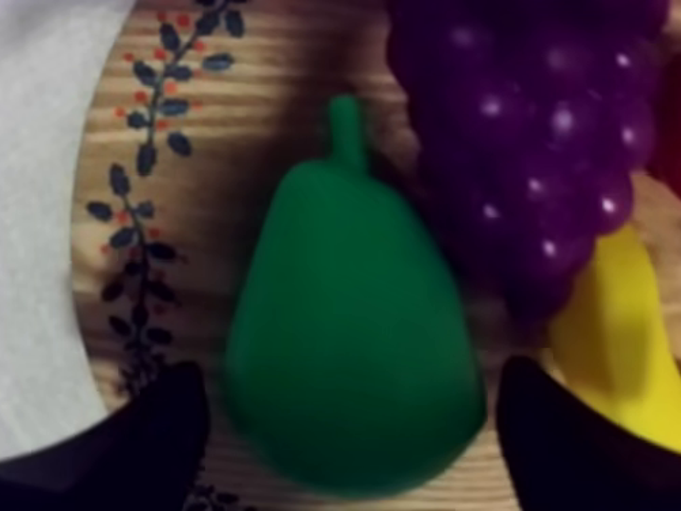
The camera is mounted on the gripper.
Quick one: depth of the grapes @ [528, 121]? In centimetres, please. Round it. Estimated at 9 centimetres.
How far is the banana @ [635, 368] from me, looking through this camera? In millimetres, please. It's about 122 millimetres away.
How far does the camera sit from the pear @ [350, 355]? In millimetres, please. That's 102 millimetres.
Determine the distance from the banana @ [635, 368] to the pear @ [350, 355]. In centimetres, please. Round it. approx 8 centimetres
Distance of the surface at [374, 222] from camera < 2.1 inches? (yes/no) No
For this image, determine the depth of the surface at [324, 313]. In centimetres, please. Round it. Estimated at 10 centimetres.
